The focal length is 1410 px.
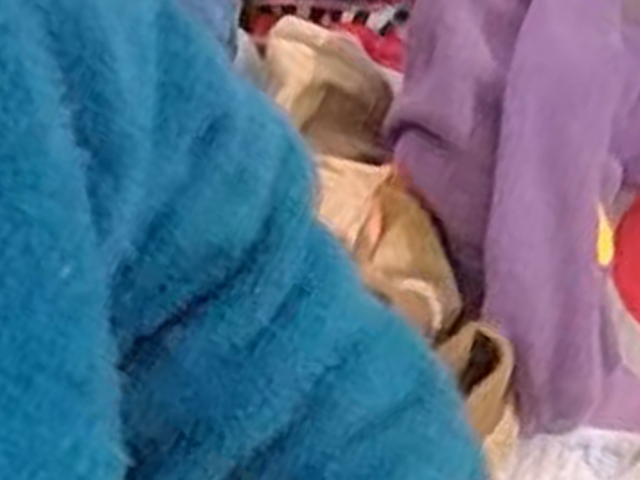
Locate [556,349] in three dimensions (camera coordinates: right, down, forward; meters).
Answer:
(0.093, 0.043, 0.553)

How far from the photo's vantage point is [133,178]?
0.346m

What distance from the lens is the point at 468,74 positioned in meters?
0.572

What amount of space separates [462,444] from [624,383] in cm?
21.2

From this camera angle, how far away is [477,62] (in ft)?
1.898

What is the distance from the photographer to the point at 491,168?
557 millimetres

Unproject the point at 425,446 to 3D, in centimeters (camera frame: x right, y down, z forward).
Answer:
(3.0, 5.8, 39.9)

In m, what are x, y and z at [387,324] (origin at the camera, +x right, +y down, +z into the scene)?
(0.020, 0.024, 0.410)

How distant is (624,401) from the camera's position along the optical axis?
1.973 ft

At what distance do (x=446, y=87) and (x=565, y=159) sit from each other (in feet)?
0.188

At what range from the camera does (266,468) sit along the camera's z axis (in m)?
0.381

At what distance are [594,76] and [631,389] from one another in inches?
5.49

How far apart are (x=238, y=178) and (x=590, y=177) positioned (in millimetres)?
209

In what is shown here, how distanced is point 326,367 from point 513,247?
0.184 m

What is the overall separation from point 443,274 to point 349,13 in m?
0.248

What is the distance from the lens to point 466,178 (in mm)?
567

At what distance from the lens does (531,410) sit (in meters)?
0.558

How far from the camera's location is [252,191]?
38.8 centimetres
